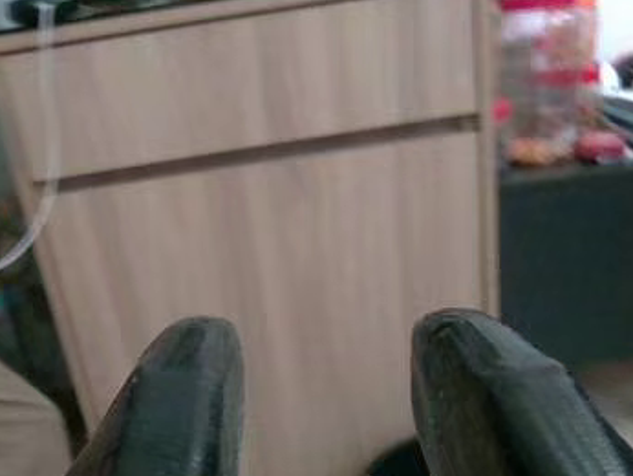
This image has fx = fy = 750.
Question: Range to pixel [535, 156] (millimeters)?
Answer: Roughly 1231 millimeters

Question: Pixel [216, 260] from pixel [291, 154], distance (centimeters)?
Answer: Roughly 17.3 centimeters

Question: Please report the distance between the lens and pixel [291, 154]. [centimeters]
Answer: Roughly 94.3 centimeters

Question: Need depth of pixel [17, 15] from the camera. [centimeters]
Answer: Roughly 84.6 centimeters

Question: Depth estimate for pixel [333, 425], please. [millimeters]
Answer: Roughly 1106 millimeters

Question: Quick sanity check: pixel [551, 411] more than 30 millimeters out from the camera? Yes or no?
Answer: Yes

